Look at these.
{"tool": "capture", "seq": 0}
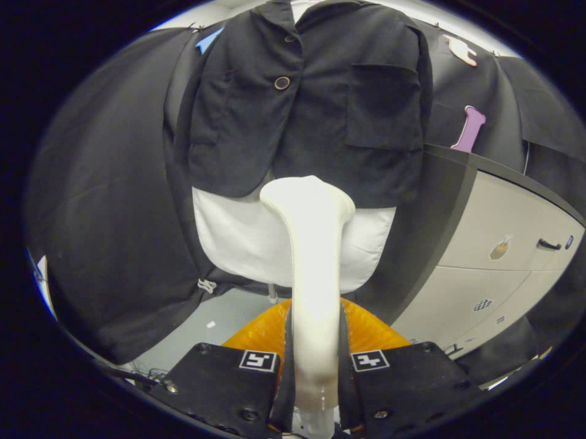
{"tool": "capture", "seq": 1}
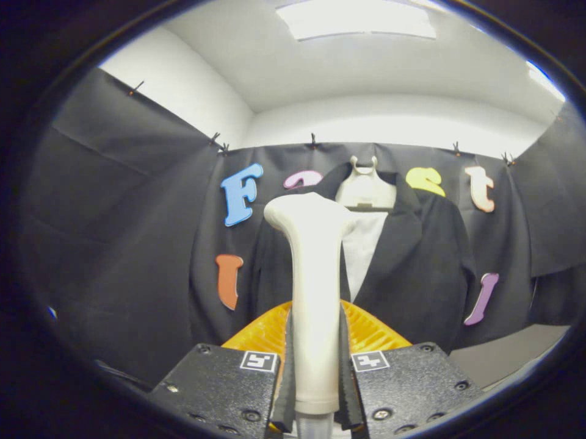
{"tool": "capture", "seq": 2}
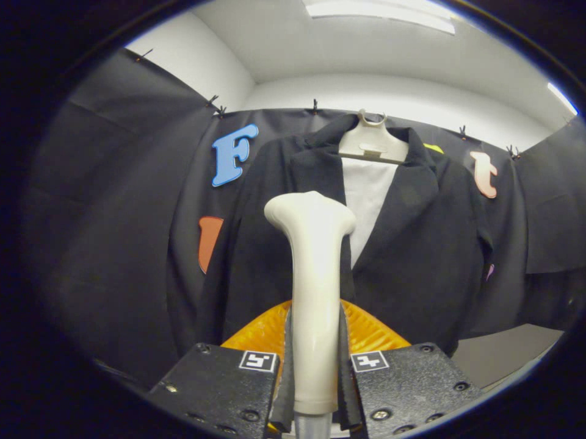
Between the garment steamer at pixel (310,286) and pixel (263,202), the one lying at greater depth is pixel (263,202).
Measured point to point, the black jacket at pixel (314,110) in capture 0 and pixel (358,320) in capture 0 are eleven inches apart.
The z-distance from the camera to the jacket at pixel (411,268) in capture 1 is ten inches.
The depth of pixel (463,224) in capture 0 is seven inches.
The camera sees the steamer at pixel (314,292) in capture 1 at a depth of five inches.
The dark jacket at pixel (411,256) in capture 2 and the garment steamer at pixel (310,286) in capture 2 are six inches apart.
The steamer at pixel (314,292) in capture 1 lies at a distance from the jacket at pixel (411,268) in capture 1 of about nine inches.
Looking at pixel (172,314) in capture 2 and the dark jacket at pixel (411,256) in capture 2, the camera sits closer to the dark jacket at pixel (411,256) in capture 2.
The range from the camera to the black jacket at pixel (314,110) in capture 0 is nine inches.
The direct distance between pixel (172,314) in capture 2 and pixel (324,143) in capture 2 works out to forty-one inches.
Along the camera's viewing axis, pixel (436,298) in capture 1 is nine inches out.
